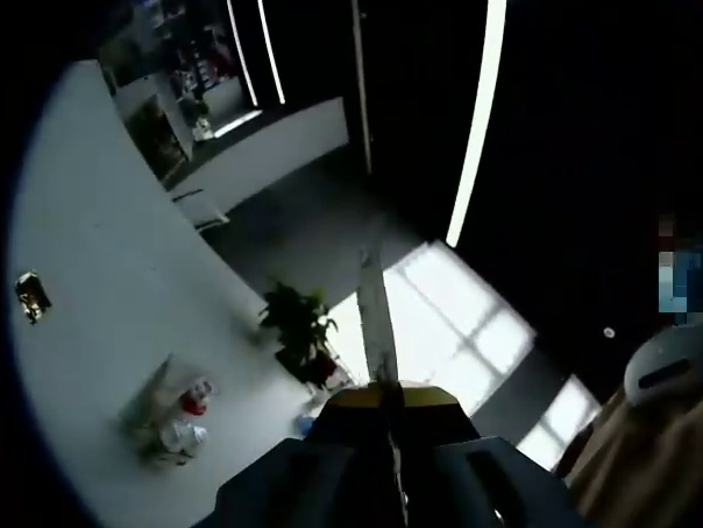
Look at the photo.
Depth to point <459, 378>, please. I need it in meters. 2.008 m
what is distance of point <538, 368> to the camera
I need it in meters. 1.820 m
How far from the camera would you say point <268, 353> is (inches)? 40.2 in
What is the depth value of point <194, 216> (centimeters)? 112.8 cm
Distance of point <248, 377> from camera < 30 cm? no
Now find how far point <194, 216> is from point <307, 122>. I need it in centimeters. 188.8 cm
